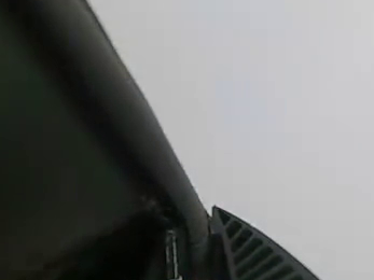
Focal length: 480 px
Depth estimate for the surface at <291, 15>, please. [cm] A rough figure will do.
Estimated at 29 centimetres.
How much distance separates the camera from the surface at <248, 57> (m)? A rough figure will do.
I'd estimate 0.31 metres.
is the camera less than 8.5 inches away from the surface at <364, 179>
No
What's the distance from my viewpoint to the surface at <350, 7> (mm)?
I'd estimate 275 millimetres.
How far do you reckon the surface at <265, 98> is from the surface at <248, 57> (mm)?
Estimated: 30 millimetres.
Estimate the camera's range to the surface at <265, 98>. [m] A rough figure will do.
The surface at <265, 98> sits about 0.32 metres away.
